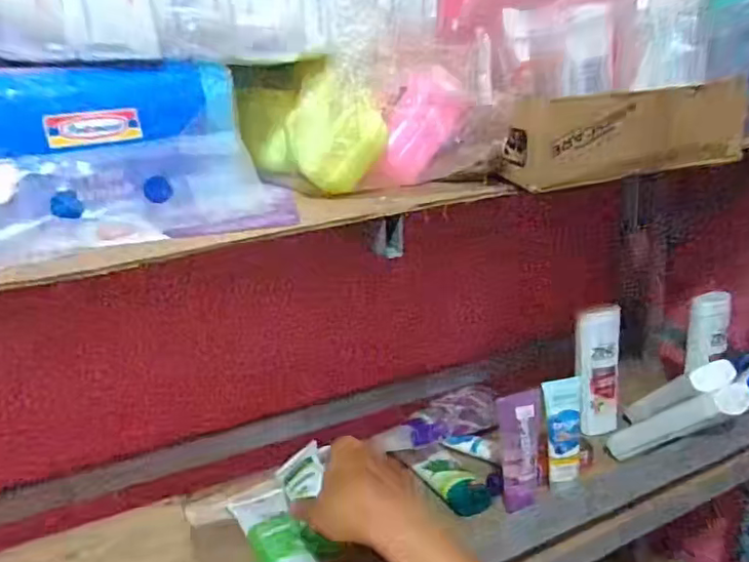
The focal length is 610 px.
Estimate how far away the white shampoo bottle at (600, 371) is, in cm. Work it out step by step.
Endpoints: (598, 306), (595, 437)
Real span ≈ 16.7 cm
Apparent span = √((598 − 595)² + (437 − 306)²) = 131 px
Depth = focal length × real span / apparent span = 610 × 16.7 / 131 = 77.8 cm
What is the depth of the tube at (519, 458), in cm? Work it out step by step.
Endpoints: (518, 392), (525, 507)
Real span ≈ 12.2 cm
Apparent span = √((525 − 518)² + (507 − 392)²) = 115 px
Depth = focal length × real span / apparent span = 610 × 12.2 / 115 = 64.7 cm
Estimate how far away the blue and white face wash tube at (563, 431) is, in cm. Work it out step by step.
Endpoints: (560, 379), (569, 482)
Real span ≈ 11.2 cm
Apparent span = √((569 − 560)² + (482 − 379)²) = 103 px
Depth = focal length × real span / apparent span = 610 × 11.2 / 103 = 66.3 cm
